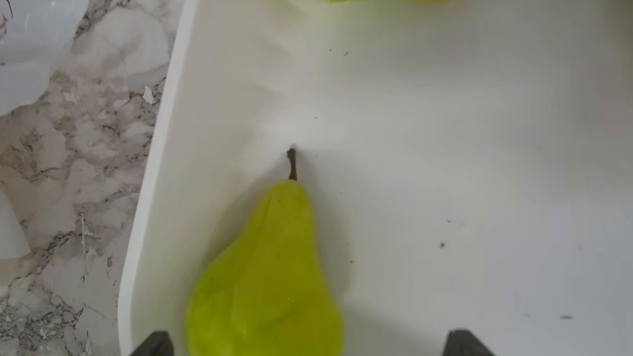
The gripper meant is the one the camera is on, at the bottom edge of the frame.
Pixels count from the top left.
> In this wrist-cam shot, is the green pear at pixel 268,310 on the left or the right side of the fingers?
Left.
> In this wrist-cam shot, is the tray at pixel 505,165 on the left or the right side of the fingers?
Right.
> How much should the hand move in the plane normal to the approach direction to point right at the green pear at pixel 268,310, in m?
0.014 m to the left, 0.033 m down.
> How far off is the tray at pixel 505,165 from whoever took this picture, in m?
0.157 m.
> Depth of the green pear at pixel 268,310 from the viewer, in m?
0.147 m.
